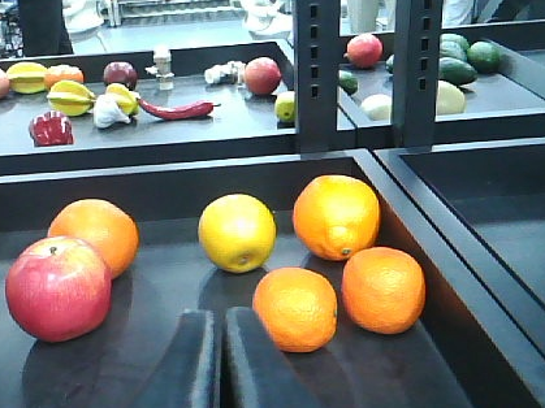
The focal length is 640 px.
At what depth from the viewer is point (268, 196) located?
818mm

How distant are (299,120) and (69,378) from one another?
1.426 feet

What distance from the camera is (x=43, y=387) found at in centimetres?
52.9

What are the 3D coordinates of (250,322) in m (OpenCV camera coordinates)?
(-0.004, 0.021, 0.113)

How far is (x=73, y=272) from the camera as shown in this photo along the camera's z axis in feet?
1.835

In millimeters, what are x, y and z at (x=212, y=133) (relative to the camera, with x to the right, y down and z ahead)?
(-102, -122, 1111)

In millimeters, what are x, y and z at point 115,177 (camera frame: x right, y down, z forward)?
(-193, -32, 786)

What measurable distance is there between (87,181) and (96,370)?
0.302 m

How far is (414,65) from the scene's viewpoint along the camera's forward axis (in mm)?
799

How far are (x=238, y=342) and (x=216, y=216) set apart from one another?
1.850 ft

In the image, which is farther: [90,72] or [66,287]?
[90,72]

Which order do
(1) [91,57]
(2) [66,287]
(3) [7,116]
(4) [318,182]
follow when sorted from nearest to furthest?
1. (2) [66,287]
2. (4) [318,182]
3. (3) [7,116]
4. (1) [91,57]

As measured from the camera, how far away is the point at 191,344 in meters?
0.101

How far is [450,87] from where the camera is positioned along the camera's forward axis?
3.709 ft

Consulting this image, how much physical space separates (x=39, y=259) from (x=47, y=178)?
0.781 feet

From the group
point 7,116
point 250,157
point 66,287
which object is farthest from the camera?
point 7,116

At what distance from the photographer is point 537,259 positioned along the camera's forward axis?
694mm

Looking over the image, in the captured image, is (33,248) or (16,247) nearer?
(33,248)

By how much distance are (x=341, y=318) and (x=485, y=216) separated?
0.902 ft

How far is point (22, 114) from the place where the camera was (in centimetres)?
126.5

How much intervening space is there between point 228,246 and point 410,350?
0.200 metres

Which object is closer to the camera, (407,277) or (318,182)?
(407,277)

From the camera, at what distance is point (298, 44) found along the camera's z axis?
78.5 centimetres
